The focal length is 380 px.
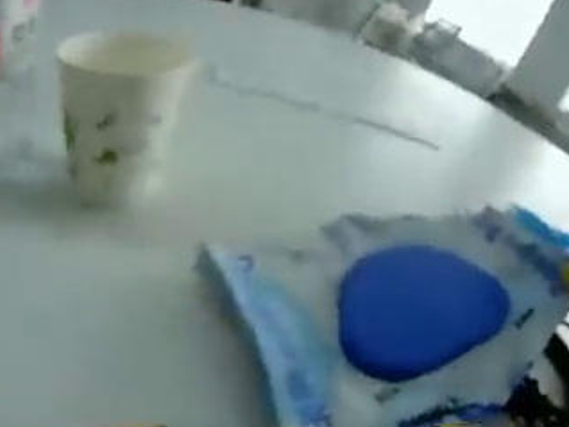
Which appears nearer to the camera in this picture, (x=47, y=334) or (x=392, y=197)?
(x=47, y=334)

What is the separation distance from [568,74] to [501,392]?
9.648 ft

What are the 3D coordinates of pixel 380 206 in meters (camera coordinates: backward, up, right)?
(-0.279, 0.006, 0.071)

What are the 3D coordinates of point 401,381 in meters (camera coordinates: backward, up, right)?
(-0.144, -0.070, 0.050)

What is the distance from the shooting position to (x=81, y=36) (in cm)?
16.2

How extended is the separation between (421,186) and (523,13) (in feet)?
11.294

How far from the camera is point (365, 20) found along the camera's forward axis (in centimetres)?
194.4

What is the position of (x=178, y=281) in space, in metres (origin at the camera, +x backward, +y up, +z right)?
(-0.167, -0.030, -0.049)

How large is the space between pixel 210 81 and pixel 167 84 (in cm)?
22.4

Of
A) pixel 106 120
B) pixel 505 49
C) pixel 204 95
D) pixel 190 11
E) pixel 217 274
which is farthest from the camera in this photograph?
pixel 505 49

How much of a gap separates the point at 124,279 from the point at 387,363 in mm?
121

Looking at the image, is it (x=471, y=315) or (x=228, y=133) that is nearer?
(x=471, y=315)

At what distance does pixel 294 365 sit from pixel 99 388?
0.075 meters

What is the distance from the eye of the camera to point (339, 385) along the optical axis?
0.447 ft

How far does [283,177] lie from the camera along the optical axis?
0.866 feet

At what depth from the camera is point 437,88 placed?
0.826 meters

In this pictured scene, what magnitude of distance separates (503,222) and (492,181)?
10.05 inches

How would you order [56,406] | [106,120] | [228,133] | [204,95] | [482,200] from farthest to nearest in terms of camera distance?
[482,200] → [204,95] → [228,133] → [106,120] → [56,406]

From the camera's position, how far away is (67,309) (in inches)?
5.31

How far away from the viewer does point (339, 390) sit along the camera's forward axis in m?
0.134

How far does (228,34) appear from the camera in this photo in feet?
1.792

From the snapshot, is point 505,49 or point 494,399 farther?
point 505,49

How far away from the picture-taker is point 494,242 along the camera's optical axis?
0.223m
